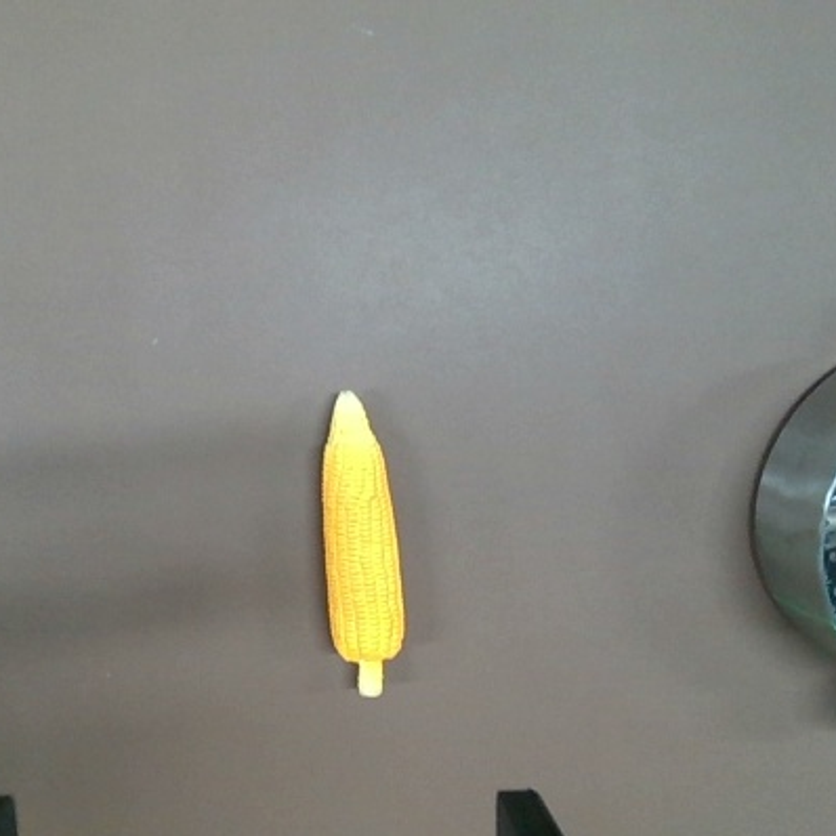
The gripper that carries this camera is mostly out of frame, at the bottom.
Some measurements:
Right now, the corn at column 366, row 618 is thirty-eight centimetres from the gripper tips.
